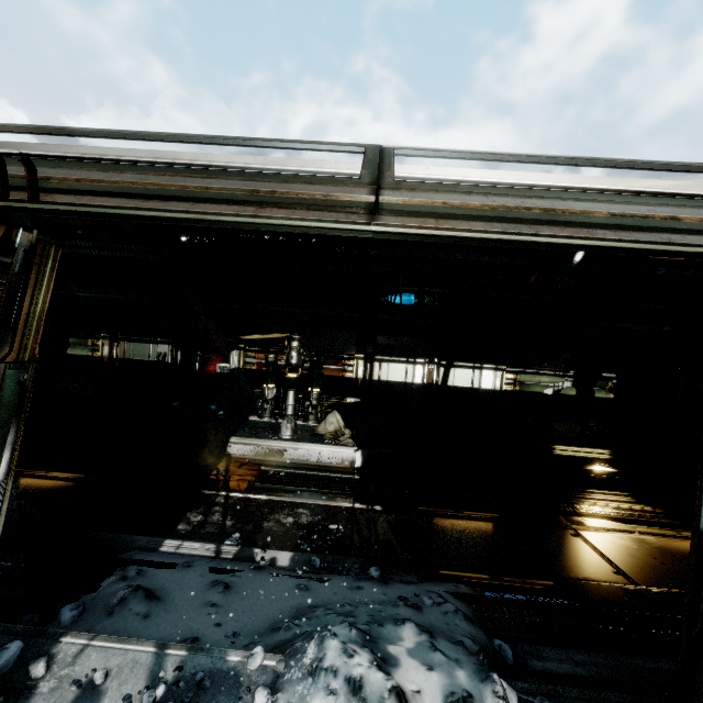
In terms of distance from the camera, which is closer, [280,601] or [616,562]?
[280,601]

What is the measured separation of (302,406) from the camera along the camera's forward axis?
9742 millimetres

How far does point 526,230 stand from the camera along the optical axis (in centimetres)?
159

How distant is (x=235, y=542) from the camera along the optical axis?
454cm

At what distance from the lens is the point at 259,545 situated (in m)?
4.59

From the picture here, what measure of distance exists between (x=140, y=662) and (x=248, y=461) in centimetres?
506

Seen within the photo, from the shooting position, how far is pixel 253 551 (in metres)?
4.36

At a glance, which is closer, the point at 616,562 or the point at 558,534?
the point at 616,562

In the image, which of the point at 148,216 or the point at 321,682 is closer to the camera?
the point at 148,216

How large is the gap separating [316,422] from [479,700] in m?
6.30

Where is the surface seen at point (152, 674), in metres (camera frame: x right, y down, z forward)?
(-1.29, 2.09, 2.28)

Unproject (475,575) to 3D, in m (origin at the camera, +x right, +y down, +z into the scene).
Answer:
(1.49, 2.70, 4.25)

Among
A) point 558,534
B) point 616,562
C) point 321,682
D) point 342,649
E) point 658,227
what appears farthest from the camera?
point 558,534

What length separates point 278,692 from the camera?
85.6 inches

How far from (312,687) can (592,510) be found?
6.50m

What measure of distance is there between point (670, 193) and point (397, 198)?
2.49 m

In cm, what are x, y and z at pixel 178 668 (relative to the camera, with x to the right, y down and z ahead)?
(-114, 208, 231)

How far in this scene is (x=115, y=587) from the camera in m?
3.53

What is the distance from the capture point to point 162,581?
12.2 ft

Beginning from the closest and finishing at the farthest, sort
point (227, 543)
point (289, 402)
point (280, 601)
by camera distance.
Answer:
point (280, 601) < point (227, 543) < point (289, 402)

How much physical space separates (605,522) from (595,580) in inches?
80.0

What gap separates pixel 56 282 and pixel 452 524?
10.2 meters

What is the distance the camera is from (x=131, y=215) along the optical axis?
1.52 metres
